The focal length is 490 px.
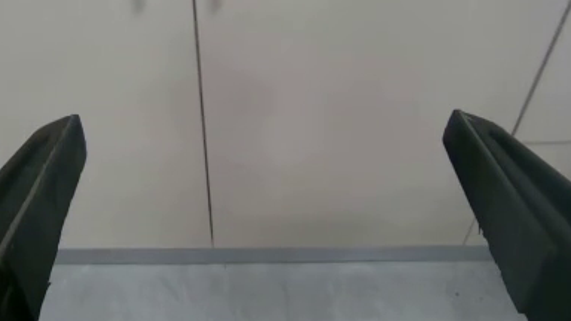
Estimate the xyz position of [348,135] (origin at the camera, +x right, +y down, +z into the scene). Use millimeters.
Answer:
(85, -34, 663)

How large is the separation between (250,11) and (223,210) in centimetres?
32.4

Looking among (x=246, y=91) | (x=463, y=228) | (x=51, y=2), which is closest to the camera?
(x=51, y=2)

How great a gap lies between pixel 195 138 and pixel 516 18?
409mm

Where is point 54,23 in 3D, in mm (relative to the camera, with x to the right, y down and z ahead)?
(-258, -155, 515)

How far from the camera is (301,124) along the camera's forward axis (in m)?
0.642

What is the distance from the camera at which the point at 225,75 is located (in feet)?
1.912

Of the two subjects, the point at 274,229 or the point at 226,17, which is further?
the point at 274,229

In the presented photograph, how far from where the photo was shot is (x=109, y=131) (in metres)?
0.621

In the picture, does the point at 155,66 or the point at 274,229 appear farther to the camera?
the point at 274,229

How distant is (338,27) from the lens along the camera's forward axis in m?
0.556

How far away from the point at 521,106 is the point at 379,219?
0.258 m

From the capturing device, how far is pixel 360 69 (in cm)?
59.5

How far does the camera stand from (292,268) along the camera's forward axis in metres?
0.902

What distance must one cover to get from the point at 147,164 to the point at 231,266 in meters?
0.314

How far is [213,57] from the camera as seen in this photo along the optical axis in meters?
0.564

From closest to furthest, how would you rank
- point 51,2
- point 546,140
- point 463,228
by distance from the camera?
point 51,2, point 546,140, point 463,228

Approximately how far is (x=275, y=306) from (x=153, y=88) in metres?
0.458

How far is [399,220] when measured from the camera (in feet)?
2.589

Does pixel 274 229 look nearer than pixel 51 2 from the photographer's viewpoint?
No

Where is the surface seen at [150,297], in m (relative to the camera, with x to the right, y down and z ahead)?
(-0.238, 0.244, 0.844)

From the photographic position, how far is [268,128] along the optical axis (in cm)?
64.3

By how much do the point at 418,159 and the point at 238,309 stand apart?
0.397m
